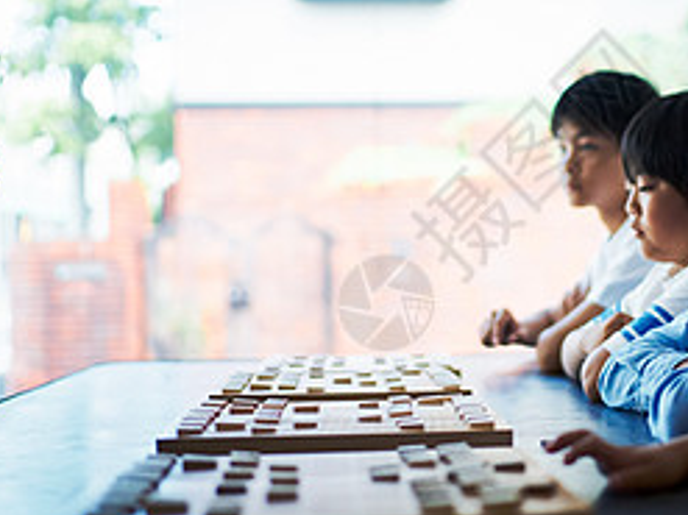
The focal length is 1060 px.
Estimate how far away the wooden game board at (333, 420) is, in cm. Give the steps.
Endpoints: (158, 437), (514, 433)
Physical size ≈ 36.0 cm
Apparent size = √((514 − 158)² + (437 − 433)²) = 356 px
Depth = focal length × physical size ÷ apparent size = 1060 × 36.0 ÷ 356 = 107.2 cm
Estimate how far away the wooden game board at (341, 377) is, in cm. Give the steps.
Endpoints: (216, 391), (472, 390)
Physical size ≈ 34.8 cm
Apparent size = √((472 − 216)² + (391 − 390)²) = 256 px
Depth = focal length × physical size ÷ apparent size = 1060 × 34.8 ÷ 256 = 144.1 cm
